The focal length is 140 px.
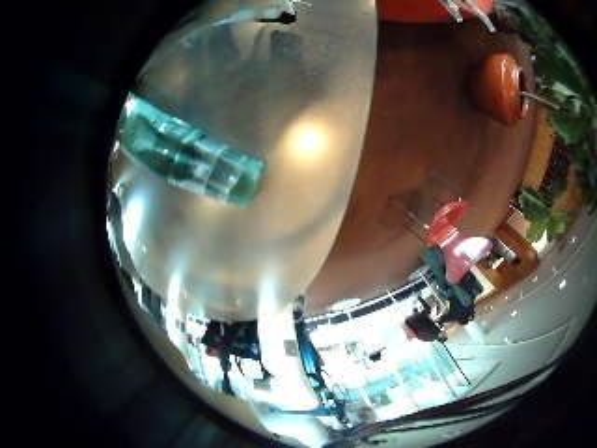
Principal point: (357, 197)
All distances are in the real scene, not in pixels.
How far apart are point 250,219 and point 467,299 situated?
96.47 inches

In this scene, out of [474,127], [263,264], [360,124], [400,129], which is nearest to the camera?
[360,124]

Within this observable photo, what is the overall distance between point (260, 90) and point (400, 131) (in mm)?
1019

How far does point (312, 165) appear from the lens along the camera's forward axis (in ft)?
0.288

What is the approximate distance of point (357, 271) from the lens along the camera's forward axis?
172.2 centimetres

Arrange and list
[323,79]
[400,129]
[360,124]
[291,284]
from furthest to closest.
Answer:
[400,129] > [291,284] > [360,124] > [323,79]

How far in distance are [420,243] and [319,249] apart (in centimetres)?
211.2

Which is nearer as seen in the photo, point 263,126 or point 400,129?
point 263,126

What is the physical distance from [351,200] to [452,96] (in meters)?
1.241

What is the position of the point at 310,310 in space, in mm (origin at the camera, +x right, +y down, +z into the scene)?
(-899, 2141, 2097)

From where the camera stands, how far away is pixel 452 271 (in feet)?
2.918

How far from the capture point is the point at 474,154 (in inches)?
52.31

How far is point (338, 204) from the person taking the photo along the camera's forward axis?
112mm

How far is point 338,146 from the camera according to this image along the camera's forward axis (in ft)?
0.287

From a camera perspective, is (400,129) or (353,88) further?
(400,129)

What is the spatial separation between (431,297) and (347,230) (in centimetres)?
303.9

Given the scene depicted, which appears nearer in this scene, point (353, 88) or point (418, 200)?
point (353, 88)

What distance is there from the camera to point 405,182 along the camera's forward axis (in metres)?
1.178

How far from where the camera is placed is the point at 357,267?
1.666 metres

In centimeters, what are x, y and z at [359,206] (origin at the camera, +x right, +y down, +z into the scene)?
(0.7, 7.4, 114.9)

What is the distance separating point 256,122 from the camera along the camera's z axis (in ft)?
0.203

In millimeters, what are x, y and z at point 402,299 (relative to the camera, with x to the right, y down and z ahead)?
(976, 2283, 2608)

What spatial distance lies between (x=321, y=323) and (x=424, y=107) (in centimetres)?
391.6
